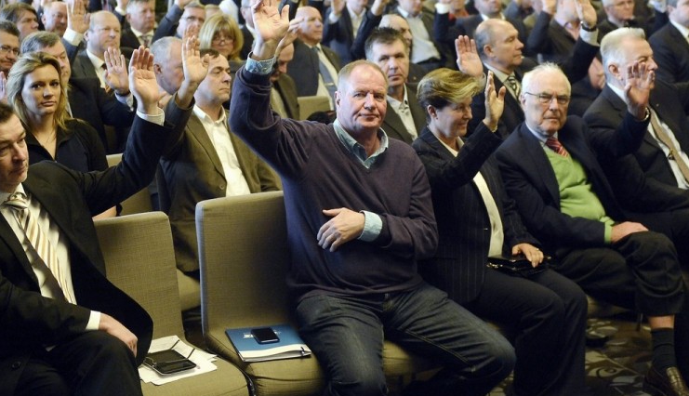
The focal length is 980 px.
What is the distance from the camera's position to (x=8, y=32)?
14.3 ft

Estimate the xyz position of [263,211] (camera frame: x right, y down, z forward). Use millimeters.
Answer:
(-255, 43, 3088)

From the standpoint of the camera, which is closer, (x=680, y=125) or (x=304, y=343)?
(x=304, y=343)

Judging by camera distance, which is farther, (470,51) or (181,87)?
(470,51)

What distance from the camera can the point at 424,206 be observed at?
314 centimetres

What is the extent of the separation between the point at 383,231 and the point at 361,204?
131mm

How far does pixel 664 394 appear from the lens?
345 cm

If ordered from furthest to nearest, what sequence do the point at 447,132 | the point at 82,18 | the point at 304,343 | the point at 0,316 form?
the point at 82,18 > the point at 447,132 > the point at 304,343 > the point at 0,316

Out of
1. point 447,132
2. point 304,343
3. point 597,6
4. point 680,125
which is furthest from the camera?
point 597,6

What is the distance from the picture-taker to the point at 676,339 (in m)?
3.51

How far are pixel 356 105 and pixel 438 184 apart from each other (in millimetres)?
423

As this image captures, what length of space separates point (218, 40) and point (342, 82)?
1.81 metres

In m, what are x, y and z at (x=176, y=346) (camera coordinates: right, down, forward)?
(-0.49, 0.43, 2.86)

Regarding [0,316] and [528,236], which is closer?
[0,316]

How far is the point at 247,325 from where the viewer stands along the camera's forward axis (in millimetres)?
3073

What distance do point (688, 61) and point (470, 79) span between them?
2.99 meters

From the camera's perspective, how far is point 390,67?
4519mm

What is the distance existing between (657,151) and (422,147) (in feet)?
3.94

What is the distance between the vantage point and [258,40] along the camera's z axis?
2.84 metres

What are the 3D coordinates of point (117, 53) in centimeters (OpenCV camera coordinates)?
(-87, -55, 375)

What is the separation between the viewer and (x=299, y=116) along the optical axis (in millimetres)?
4825

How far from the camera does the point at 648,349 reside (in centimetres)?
404

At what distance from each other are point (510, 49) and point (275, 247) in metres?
2.26
